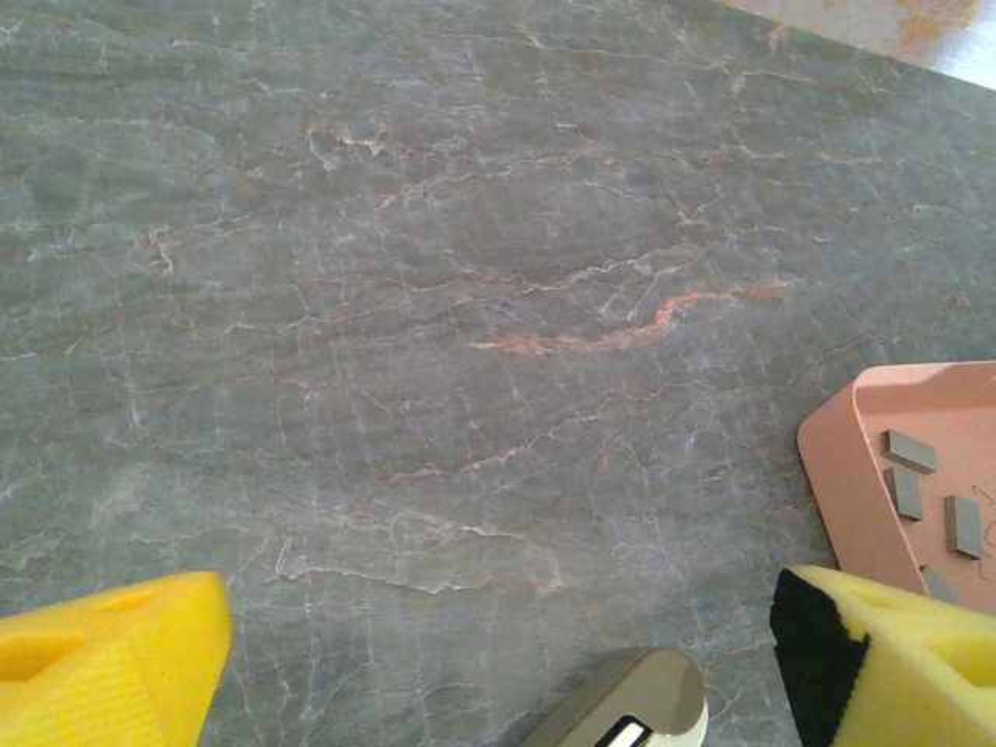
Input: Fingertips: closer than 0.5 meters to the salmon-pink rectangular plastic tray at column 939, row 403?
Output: Yes
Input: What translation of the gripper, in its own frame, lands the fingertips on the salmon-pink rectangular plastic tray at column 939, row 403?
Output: Right: 0.224 meters / down: 0.076 meters / forward: 0.206 meters
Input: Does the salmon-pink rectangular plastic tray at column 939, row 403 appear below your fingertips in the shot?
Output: No
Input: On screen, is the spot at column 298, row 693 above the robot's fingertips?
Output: No
